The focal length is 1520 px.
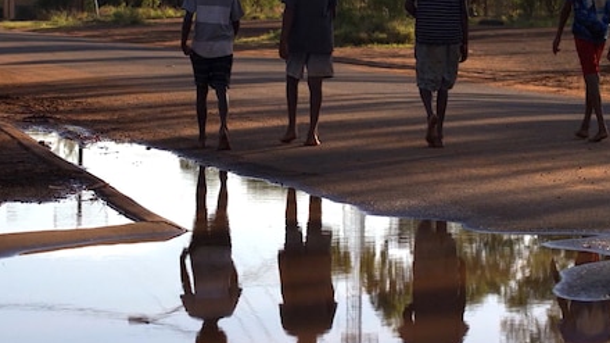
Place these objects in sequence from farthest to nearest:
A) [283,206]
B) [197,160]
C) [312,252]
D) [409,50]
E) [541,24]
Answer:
[541,24] → [409,50] → [197,160] → [283,206] → [312,252]

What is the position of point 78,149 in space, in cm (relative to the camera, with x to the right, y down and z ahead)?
(-202, -20, 1358)

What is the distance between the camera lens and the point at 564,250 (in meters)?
7.87

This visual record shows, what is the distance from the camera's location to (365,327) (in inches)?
242

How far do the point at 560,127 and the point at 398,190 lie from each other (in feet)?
15.6

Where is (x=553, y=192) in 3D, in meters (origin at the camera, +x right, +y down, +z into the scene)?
(1.63, 0.14, 9.98)

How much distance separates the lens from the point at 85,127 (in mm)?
16075

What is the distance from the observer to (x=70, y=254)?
305 inches

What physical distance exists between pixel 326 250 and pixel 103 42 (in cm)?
4291

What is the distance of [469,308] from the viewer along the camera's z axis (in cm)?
652

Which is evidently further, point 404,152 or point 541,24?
point 541,24

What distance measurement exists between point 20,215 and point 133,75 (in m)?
16.5

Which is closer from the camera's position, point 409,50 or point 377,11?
point 409,50

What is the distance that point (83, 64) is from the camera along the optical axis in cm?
3074

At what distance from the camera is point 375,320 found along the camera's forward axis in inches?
247

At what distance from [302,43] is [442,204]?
3792mm

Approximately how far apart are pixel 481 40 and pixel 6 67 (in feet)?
55.4

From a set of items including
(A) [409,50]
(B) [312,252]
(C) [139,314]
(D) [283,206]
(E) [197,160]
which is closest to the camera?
(C) [139,314]

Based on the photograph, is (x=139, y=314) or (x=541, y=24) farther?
(x=541, y=24)

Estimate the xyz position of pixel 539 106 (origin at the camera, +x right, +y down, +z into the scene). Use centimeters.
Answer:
(276, -77, 1787)

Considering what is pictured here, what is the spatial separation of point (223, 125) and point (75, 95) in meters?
8.69

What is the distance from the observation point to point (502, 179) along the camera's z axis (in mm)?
10690

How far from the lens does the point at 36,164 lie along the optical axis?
11.6 m
